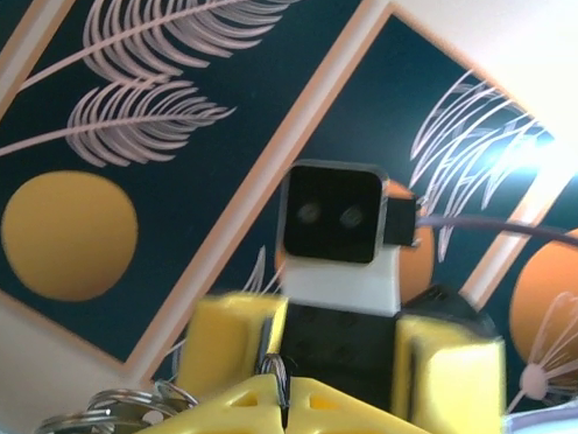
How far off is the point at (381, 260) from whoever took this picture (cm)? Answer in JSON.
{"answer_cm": 19.6}
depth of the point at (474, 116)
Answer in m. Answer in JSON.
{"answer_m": 0.657}
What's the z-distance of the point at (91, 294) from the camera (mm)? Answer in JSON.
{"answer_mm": 618}
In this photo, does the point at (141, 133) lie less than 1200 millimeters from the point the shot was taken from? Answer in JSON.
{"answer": true}
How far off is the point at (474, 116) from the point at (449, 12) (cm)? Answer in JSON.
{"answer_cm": 14.5}
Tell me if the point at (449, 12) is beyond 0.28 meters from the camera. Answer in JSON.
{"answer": true}
